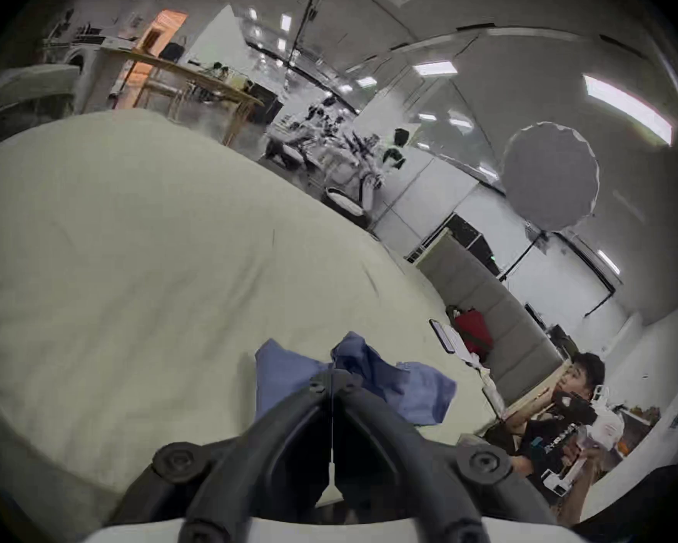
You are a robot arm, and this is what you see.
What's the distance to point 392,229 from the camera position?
Depth: 11.4 feet.
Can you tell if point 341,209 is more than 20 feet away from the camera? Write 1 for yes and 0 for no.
0
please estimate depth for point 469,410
Its depth is about 1.6 feet.
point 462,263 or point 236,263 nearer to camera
It looks like point 236,263 is nearer.
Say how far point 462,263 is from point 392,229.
Best guess: 7.6 feet.
